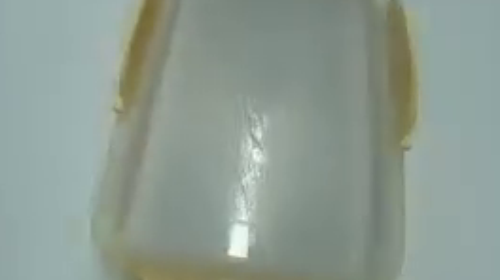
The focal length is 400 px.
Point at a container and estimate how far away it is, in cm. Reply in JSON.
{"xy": [249, 199], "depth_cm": 14.2}
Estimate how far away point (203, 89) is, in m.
0.16
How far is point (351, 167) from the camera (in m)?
0.14
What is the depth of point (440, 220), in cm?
13.5
